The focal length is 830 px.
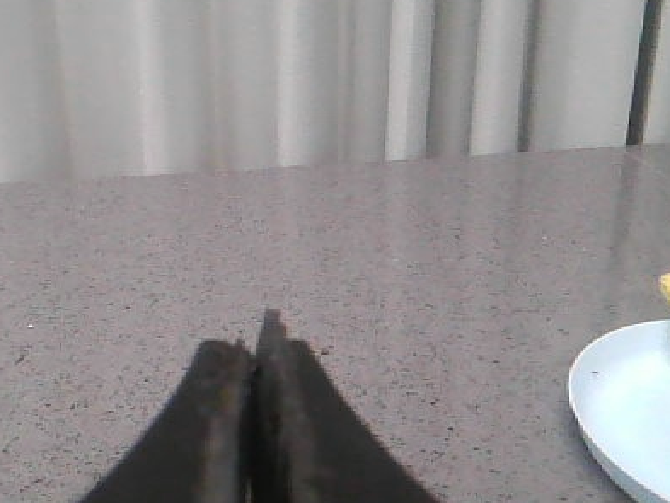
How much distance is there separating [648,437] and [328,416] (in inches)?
14.76

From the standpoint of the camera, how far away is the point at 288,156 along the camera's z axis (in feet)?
2.659

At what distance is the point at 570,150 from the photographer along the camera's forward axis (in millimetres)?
853

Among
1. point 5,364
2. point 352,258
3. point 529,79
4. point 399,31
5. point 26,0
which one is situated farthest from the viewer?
point 529,79

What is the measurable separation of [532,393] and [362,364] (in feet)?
0.307

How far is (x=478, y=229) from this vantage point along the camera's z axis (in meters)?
0.670

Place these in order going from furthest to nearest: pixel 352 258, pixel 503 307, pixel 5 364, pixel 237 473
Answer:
pixel 352 258 → pixel 503 307 → pixel 5 364 → pixel 237 473

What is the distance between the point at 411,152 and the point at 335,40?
0.135 meters

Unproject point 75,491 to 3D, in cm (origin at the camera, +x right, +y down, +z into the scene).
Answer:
(-12.1, 11.2, 38.7)

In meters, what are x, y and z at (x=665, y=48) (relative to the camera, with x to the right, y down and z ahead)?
(0.319, -0.198, 0.841)

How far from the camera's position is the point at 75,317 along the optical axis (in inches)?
20.96

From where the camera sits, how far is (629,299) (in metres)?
0.567

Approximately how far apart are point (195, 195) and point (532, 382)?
0.369 m

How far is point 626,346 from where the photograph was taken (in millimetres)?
486

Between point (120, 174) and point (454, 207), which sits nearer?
point (454, 207)

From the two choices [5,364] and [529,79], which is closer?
[5,364]

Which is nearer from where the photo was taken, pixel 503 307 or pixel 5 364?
pixel 5 364

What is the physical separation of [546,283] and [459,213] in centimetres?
13.1

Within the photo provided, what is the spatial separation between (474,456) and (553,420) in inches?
2.08

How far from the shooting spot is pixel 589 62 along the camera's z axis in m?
0.835

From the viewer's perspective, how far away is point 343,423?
9.5 cm

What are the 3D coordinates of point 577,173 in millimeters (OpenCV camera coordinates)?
(220, -73, 790)

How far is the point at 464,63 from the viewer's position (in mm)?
819
